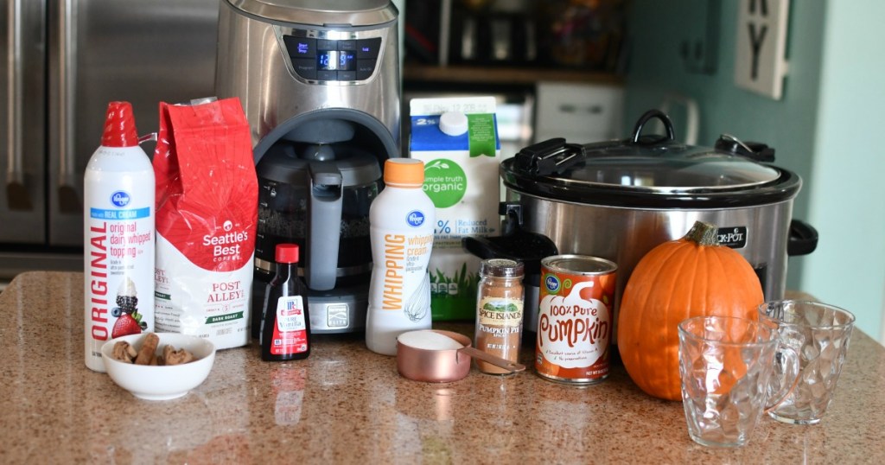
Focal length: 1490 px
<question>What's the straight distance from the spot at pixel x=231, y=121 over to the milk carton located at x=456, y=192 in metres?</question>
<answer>0.29</answer>
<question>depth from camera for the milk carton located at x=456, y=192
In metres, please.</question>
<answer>1.66</answer>
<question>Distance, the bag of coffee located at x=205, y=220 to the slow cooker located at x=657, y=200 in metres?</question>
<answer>0.46</answer>
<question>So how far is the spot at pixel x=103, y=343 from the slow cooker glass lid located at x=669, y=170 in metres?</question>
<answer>0.61</answer>
